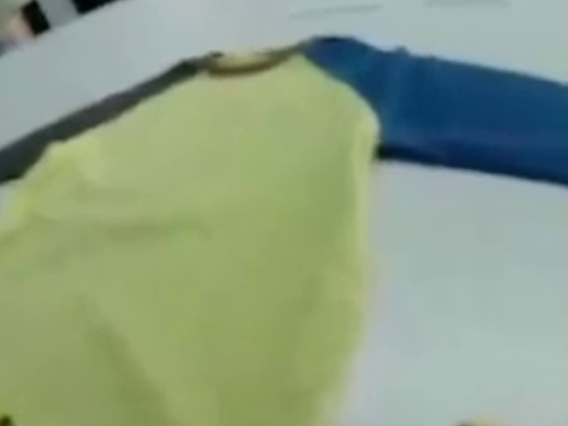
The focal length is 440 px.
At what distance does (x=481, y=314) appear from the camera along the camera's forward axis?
17.4 centimetres

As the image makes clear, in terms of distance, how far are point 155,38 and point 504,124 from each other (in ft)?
1.984

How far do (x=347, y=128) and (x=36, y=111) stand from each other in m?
0.549

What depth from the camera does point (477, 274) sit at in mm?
190

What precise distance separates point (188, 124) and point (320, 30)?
0.212 metres

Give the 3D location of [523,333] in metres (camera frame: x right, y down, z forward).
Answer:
(0.103, 0.049, 0.161)

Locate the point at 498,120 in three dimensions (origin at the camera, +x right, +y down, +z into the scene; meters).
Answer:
(0.146, -0.062, 0.267)

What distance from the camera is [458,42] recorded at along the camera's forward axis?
36.8cm

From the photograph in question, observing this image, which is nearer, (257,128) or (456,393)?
(456,393)

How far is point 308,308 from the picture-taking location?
0.200 m

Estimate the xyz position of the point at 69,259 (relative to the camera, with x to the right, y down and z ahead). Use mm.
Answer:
(-150, 33, 281)

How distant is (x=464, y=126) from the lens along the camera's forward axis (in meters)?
0.271

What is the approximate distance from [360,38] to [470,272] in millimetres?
316

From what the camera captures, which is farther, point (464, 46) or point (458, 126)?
point (464, 46)

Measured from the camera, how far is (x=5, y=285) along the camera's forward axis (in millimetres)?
282

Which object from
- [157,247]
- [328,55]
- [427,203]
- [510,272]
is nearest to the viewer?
[510,272]

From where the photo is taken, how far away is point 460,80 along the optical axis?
31.5 cm

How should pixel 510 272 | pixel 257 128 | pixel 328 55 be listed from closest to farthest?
pixel 510 272 → pixel 257 128 → pixel 328 55

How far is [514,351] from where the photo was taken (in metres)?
0.157

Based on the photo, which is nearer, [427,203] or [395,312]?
[395,312]

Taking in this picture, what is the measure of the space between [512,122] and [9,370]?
14.14 inches

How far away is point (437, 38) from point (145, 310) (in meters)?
0.355

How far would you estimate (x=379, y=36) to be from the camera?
16.65 inches
